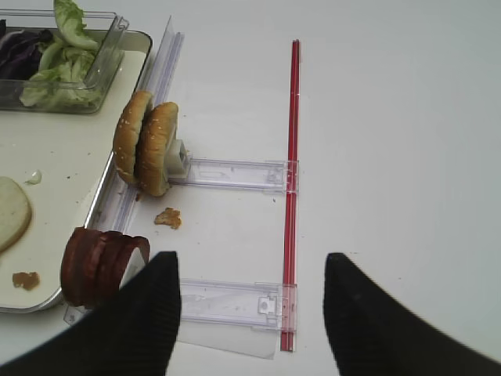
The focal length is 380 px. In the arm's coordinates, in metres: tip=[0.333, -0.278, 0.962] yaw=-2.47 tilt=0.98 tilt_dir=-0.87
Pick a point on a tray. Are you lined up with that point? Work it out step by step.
Tray: pixel (79, 168)
Where the gripper would land, going straight down: below the picture
Error right in the picture ≈ -0.191 m
Error up in the picture ≈ 0.197 m
Picture right, in the arm's axes = (cos(yaw), sin(yaw)) = (cos(-2.47), sin(-2.47)) = (-0.783, -0.622)
Picture up, in the arm's axes = (-sin(yaw), cos(yaw)) = (0.622, -0.783)
Move = error right * picture right + error up * picture up = -0.191 * (-0.783, -0.622) + 0.197 * (0.622, -0.783) = (0.272, -0.035) m
Target = tip + move = (0.333, -0.278) + (0.272, -0.035) = (0.605, -0.313) m
Length of the move = sqrt(0.272^2 + (-0.035)^2) = 0.274 m
Lined up (within 0.02 m)? 0.274 >= 0.02, so no
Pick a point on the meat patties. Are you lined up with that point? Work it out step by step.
Meat patties: pixel (98, 265)
Where the gripper would land, going straight down: below the picture
Error right in the picture ≈ -0.121 m
Error up in the picture ≈ 0.068 m
Picture right, in the arm's axes = (cos(yaw), sin(yaw)) = (cos(-2.47), sin(-2.47)) = (-0.783, -0.622)
Picture up, in the arm's axes = (-sin(yaw), cos(yaw)) = (0.622, -0.783)
Move = error right * picture right + error up * picture up = -0.121 * (-0.783, -0.622) + 0.068 * (0.622, -0.783) = (0.137, 0.022) m
Target = tip + move = (0.333, -0.278) + (0.137, 0.022) = (0.470, -0.256) m
Length of the move = sqrt(0.137^2 + 0.022^2) = 0.139 m
Lined up (within 0.02 m)? 0.139 >= 0.02, so no
